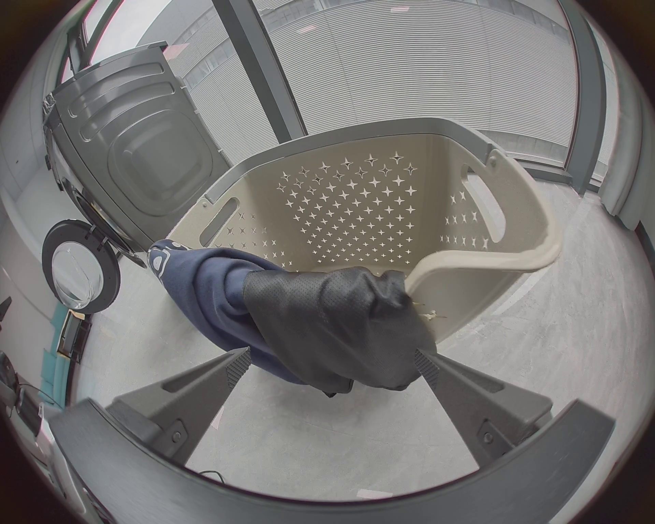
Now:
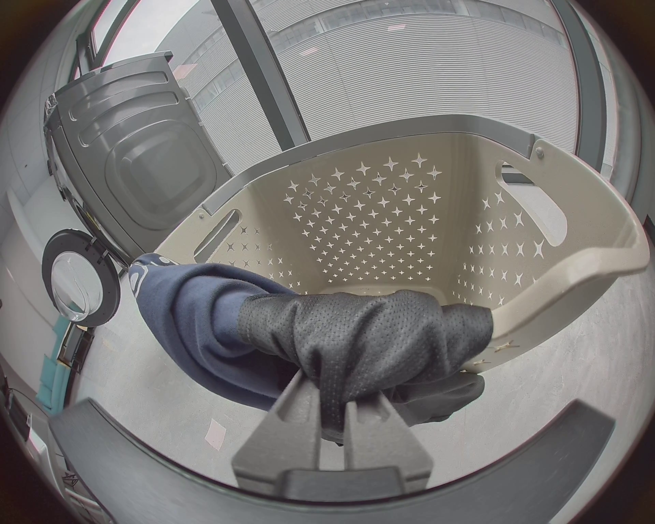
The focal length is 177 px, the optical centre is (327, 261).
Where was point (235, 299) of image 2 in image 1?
[240, 273]
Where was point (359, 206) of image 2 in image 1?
[344, 195]
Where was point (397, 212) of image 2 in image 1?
[377, 202]
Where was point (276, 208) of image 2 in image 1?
[270, 196]
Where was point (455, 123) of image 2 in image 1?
[430, 126]
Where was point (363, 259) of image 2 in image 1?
[348, 242]
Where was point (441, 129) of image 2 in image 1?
[417, 130]
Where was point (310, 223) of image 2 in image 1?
[301, 209]
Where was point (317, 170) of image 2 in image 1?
[306, 163]
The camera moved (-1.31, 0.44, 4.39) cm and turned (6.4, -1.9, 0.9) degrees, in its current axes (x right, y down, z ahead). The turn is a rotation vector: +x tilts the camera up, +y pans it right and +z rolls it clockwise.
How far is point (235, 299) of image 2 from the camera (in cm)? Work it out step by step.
In image 1: (240, 273)
Lens distortion: too large to triangulate
Depth ≈ 9.3 cm
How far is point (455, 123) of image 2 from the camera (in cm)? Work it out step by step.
In image 1: (430, 126)
Lens distortion: too large to triangulate
Depth ≈ 14.9 cm
